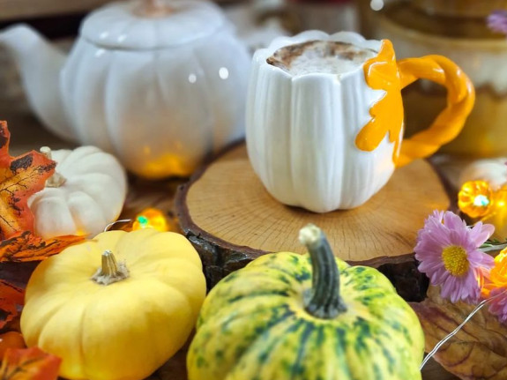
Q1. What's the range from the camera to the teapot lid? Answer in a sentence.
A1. The teapot lid sits about 642 mm away.

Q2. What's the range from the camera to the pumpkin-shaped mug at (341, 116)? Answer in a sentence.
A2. The pumpkin-shaped mug at (341, 116) sits about 545 mm away.

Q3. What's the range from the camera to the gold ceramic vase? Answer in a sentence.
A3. The gold ceramic vase sits about 683 mm away.

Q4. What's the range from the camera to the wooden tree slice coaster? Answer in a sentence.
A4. The wooden tree slice coaster sits about 571 mm away.

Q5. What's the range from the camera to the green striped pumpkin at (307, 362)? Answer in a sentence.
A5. The green striped pumpkin at (307, 362) sits about 444 mm away.

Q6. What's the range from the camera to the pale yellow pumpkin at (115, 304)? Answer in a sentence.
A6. The pale yellow pumpkin at (115, 304) sits about 496 mm away.

